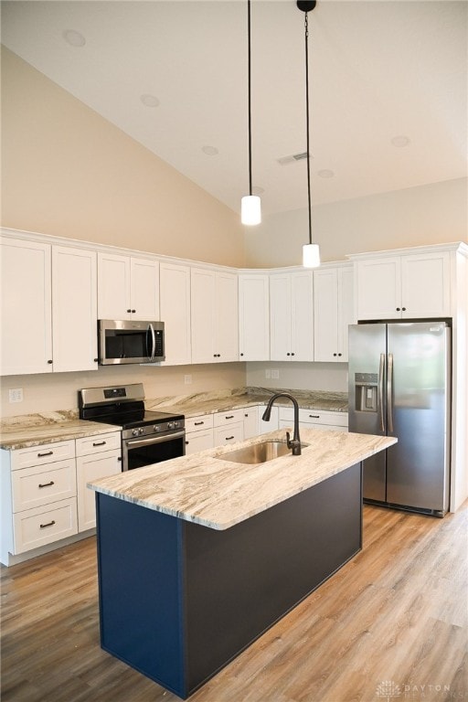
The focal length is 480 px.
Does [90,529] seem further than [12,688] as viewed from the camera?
Yes

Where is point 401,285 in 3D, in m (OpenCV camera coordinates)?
(1.58, -0.61, 4.51)

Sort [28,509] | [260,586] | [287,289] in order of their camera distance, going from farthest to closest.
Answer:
[287,289]
[28,509]
[260,586]

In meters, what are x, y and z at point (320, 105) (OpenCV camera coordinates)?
(0.72, -2.04, 3.99)

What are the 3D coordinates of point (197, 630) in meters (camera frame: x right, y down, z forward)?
(-0.16, 1.26, 2.17)

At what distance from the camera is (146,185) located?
504 cm

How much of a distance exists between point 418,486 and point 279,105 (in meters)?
3.56

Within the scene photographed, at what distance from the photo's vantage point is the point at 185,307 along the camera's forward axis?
5.07 meters

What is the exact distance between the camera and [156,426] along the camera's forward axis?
430 centimetres

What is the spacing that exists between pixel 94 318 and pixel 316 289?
2.50 m

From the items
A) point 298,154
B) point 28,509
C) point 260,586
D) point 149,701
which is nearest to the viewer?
point 149,701

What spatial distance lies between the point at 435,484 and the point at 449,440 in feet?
1.36

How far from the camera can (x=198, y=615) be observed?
7.13 ft

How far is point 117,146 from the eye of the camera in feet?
15.5

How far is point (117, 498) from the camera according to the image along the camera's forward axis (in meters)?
2.33

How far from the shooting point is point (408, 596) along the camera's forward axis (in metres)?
2.97

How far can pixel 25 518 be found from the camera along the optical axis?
342 cm

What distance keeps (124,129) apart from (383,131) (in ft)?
8.03

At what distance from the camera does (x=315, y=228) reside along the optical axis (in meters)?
5.77

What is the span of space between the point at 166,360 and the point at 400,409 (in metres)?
2.30

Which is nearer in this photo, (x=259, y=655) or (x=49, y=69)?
(x=259, y=655)

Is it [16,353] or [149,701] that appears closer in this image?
[149,701]

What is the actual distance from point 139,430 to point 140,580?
1931mm
